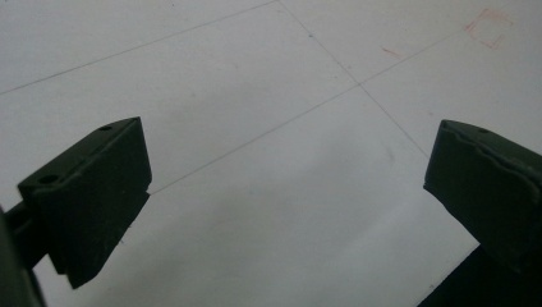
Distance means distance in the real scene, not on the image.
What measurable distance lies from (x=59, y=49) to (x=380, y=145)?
0.193 m

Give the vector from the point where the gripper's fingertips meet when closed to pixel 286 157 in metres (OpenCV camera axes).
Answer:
(0.004, 0.007, 0.039)

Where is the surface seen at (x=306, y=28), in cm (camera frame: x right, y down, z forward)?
(2.4, -8.7, 19.3)

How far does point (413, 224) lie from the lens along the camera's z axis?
0.454 feet

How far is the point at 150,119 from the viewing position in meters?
0.147

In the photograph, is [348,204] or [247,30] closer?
[348,204]

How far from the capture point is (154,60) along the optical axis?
0.164 meters

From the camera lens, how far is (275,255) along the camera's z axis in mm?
124

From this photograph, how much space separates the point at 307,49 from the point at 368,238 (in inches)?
4.87

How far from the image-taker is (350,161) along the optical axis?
0.150 metres

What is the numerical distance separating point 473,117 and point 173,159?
184mm

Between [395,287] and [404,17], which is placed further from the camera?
[404,17]

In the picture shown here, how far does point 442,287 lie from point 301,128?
0.102 meters

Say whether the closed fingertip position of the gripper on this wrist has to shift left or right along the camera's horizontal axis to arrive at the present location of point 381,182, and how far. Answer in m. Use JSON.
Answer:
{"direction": "right", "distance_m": 0.054}

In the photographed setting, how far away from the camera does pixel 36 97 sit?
14.4 centimetres

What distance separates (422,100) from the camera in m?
0.176

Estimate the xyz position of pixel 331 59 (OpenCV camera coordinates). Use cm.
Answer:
(4.0, -6.2, 18.3)

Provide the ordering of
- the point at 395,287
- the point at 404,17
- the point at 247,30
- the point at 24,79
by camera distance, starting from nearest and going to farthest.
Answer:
the point at 395,287 → the point at 24,79 → the point at 247,30 → the point at 404,17

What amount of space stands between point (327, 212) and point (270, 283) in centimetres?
4.2

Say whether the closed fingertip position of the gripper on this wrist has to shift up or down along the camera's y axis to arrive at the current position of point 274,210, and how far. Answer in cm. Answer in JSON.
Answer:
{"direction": "down", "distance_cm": 3.2}

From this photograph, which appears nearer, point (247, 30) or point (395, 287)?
point (395, 287)

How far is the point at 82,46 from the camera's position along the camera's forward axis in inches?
6.40

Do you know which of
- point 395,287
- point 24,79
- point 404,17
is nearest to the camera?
point 395,287

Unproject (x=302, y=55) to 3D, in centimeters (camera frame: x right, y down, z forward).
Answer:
(2.0, -6.4, 18.1)

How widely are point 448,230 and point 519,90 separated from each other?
5.04 inches

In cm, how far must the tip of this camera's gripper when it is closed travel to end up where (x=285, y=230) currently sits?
4.6

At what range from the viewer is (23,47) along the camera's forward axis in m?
0.157
